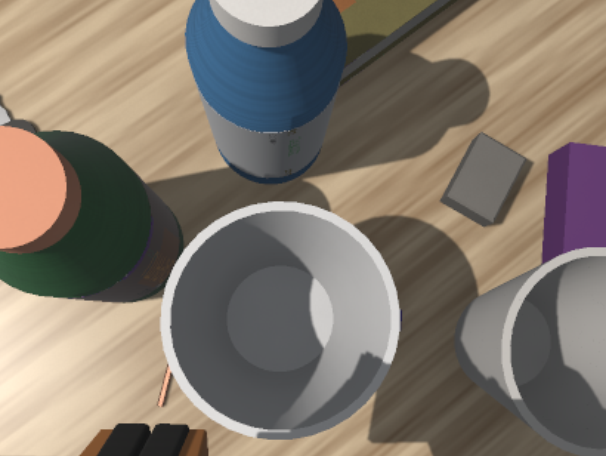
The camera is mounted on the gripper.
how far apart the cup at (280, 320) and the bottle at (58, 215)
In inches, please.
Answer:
About 5.8 inches.
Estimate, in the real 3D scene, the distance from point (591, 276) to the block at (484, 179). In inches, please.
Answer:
About 2.9 inches.
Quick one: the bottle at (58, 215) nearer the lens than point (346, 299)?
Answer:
Yes.
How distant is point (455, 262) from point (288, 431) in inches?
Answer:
About 5.4 inches.
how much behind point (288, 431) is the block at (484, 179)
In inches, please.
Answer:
About 3.5 inches.
